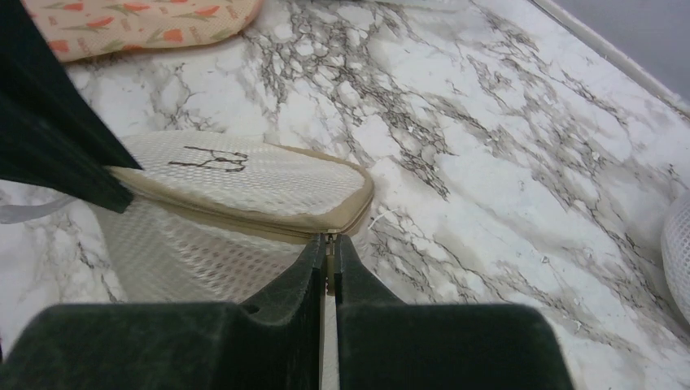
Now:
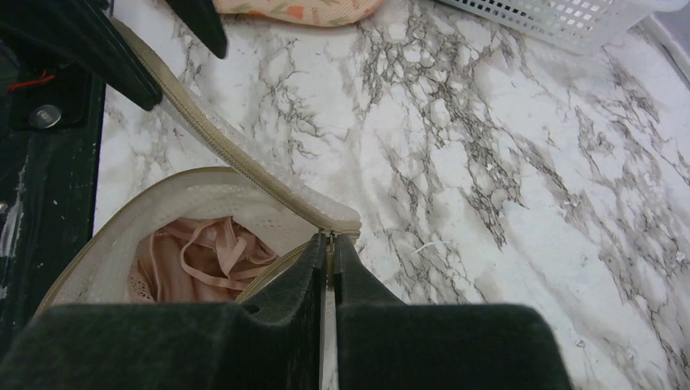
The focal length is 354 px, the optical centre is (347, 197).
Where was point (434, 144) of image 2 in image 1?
[353, 123]
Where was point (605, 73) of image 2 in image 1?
[481, 21]
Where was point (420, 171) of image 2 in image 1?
[347, 152]
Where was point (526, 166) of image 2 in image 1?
[443, 119]
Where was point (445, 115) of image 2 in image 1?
[354, 95]
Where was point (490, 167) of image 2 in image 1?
[411, 129]
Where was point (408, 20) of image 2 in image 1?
[290, 19]
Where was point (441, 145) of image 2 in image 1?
[359, 123]
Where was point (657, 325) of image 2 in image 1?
[600, 220]
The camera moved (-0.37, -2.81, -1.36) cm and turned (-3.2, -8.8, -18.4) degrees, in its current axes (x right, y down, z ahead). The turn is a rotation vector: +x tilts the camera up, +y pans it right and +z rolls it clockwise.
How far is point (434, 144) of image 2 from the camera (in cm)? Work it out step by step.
In image 1: (353, 123)
Lens distortion: small
Without the rotation = (353, 123) rotated by (3.2, 8.8, 18.4) degrees = (435, 115)
Parallax in y = 115 - 144 = -29 px
Pixels from centre = 115 - 197 = -82 px
Depth = (focal length * move down - pixels from centre * move ahead) / parallax = (354 * (-2.81) - (-82) * (-1.36)) / (-29) = (-994.74 - 111.52) / (-29) = -1106.26 / (-29) = 38.1 cm
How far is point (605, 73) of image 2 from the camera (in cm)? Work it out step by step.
In image 1: (481, 21)
Lens distortion: small
Without the rotation = (481, 21) rotated by (3.2, 8.8, 18.4) degrees = (612, 46)
Parallax in y = 46 - 73 = -27 px
Pixels from centre = 46 - 197 = -151 px
Depth = (focal length * move down - pixels from centre * move ahead) / parallax = (354 * (-2.81) - (-151) * (-1.36)) / (-27) = (-994.74 - 205.36) / (-27) = -1200.1 / (-27) = 44.4 cm
